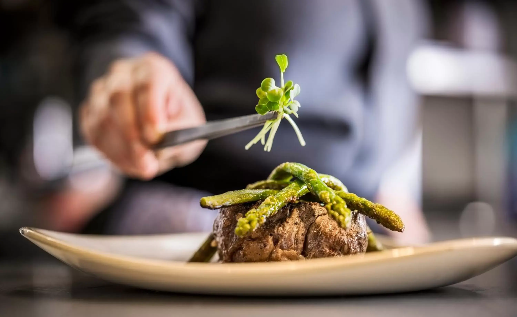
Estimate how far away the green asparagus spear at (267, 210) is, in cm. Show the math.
Edge pixels: (234, 232), (304, 183)
Actual span ≈ 4.7 cm
Span in the image = √((304 - 234)² + (232 - 183)²) = 85 px
Focal length ≈ 710 px
Depth = focal length × actual span / span in the image = 710 × 4.7 / 85 = 39.3 cm
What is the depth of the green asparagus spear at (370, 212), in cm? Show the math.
Edge pixels: (335, 191), (404, 227)
Actual span ≈ 4.3 cm
Span in the image = √((404 - 335)² + (227 - 191)²) = 78 px
Depth = focal length × actual span / span in the image = 710 × 4.3 / 78 = 39.1 cm
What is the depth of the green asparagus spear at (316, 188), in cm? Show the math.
Edge pixels: (274, 168), (351, 218)
Actual span ≈ 5.1 cm
Span in the image = √((351 - 274)² + (218 - 168)²) = 92 px
Depth = focal length × actual span / span in the image = 710 × 5.1 / 92 = 39.4 cm
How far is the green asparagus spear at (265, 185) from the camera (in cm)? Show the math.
Edge pixels: (248, 184), (288, 185)
Actual span ≈ 2.4 cm
Span in the image = √((288 - 248)² + (185 - 184)²) = 40 px
Depth = focal length × actual span / span in the image = 710 × 2.4 / 40 = 42.6 cm
